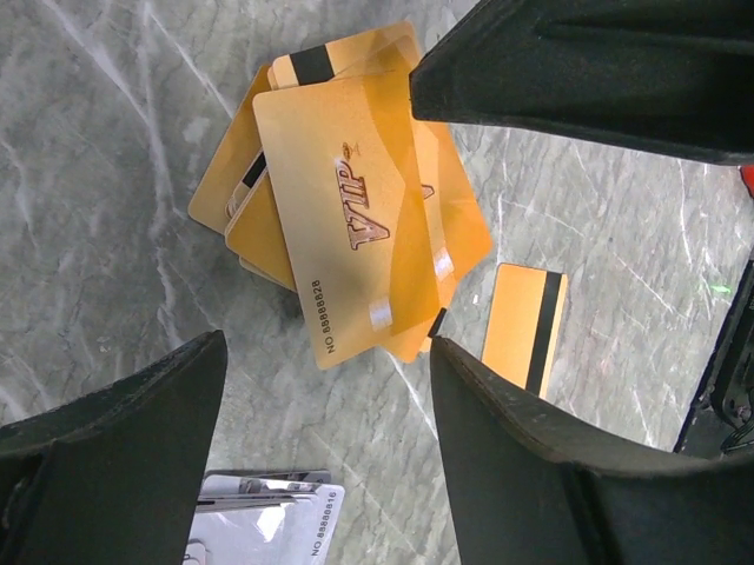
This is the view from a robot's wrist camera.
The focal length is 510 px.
> Which direction, left or right, would the gold credit card at column 530, row 291 need to go to end up on the other side of the top gold VIP card at column 332, row 124 as seen by the camera? Format: JSON
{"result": "left"}
> Counting the top gold VIP card at column 332, row 124 and the gold credit card at column 530, row 291, how many lie further left in the image than the gold credit card at column 530, row 291: one or none? Format: JSON
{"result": "one"}
